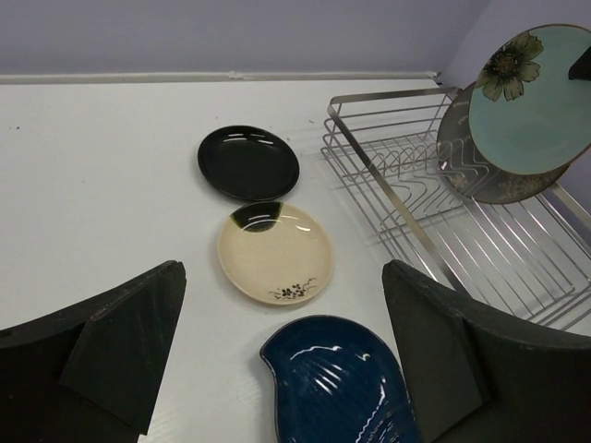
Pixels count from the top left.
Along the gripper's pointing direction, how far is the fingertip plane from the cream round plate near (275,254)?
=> Still 7.4 inches.
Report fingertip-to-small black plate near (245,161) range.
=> Distance is 16.4 inches.
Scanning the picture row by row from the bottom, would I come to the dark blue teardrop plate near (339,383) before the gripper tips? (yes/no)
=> Yes.
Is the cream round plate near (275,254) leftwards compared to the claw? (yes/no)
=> Yes.
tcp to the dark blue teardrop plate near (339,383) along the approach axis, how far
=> 1.1 inches forward.
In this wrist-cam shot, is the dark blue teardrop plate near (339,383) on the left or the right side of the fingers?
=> The dark blue teardrop plate near (339,383)? right.
